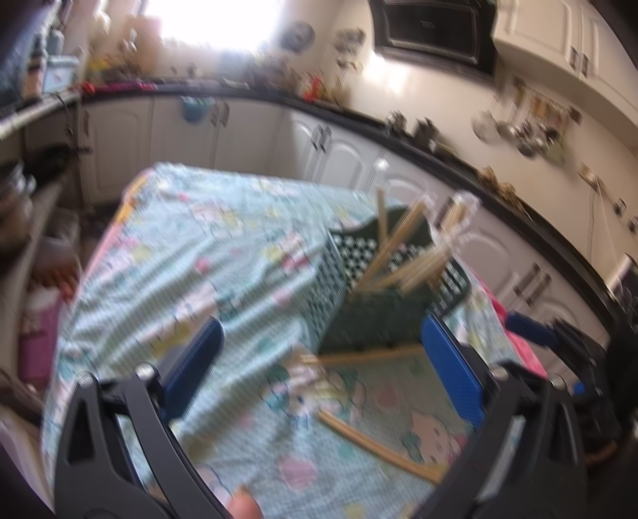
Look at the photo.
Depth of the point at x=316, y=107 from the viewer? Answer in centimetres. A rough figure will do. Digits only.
123
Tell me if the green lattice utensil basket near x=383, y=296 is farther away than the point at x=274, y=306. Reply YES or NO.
NO
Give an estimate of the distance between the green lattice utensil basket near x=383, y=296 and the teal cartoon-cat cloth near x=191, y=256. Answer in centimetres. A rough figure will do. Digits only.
26
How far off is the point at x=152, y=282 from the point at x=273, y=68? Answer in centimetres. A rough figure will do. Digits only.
197
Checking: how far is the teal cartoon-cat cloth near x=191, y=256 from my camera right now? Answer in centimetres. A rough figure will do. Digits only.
32
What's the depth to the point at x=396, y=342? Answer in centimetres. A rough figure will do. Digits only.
29
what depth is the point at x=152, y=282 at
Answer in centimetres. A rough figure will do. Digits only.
26
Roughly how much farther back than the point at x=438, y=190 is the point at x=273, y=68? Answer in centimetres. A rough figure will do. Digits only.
71
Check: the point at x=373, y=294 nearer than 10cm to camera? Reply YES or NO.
NO
